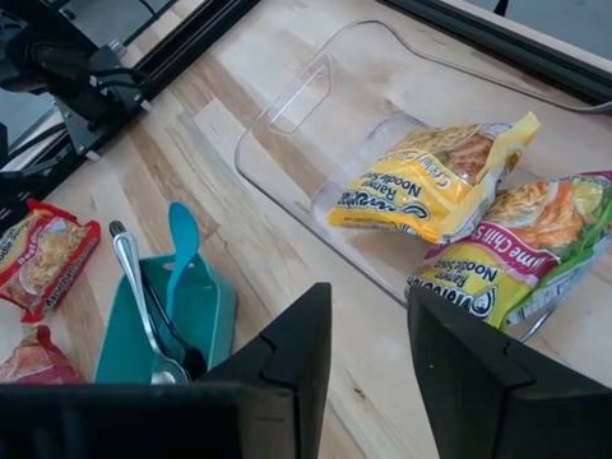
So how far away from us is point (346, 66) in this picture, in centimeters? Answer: Depth: 48.2 centimeters.
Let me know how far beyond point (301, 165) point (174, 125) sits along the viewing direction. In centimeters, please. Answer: The gap is 13.5 centimeters.
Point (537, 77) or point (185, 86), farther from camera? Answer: Farther: point (185, 86)
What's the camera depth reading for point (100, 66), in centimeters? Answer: The depth is 69.9 centimeters.
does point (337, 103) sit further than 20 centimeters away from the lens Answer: Yes.
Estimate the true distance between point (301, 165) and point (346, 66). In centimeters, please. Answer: Close to 13.7 centimeters.
